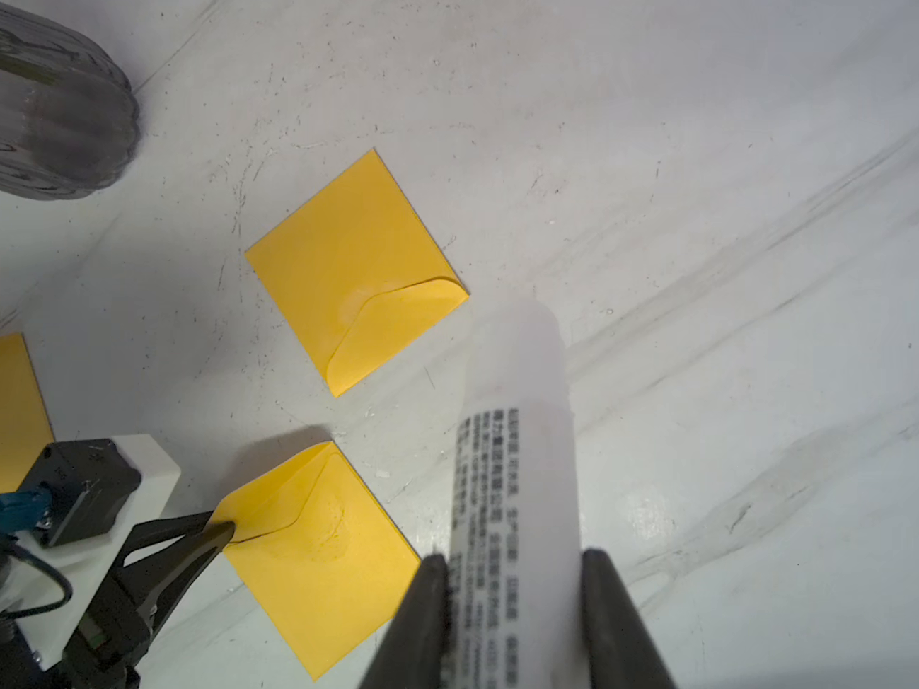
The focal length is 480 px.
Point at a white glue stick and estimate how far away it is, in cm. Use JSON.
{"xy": [516, 658], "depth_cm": 7.1}
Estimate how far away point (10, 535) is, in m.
0.188
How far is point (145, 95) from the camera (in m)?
0.322
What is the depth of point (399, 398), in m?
0.315
